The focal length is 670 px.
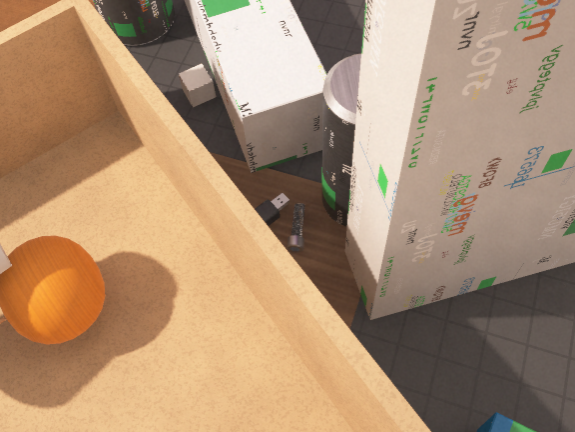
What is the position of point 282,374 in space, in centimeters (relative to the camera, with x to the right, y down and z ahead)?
(-0.4, 10.2, 43.6)

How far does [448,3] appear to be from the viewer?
20.3cm

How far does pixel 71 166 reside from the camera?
1.700 ft

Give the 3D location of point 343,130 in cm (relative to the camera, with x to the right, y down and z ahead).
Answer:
(3.2, -4.9, 38.2)

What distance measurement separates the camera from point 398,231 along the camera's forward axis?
34.0 cm

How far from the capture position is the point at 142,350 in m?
0.447

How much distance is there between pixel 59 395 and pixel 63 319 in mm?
63

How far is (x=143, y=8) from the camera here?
1.776 ft

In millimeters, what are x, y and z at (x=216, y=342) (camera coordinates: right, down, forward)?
(-48, 84, 448)

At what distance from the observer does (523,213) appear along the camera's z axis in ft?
1.200

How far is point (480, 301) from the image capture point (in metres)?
0.459

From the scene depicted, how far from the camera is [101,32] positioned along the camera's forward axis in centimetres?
42.6

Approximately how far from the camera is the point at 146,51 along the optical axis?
57.6 centimetres

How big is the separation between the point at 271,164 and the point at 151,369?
175mm
